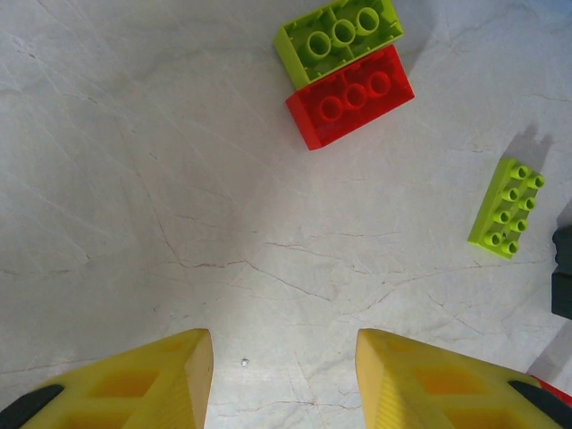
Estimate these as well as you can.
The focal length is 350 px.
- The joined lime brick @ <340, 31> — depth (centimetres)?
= 18.8
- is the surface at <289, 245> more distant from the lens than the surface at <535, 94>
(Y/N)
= N
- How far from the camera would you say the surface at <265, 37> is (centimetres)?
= 19.5
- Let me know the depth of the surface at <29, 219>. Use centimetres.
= 17.3
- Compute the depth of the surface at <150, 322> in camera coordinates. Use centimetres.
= 19.2
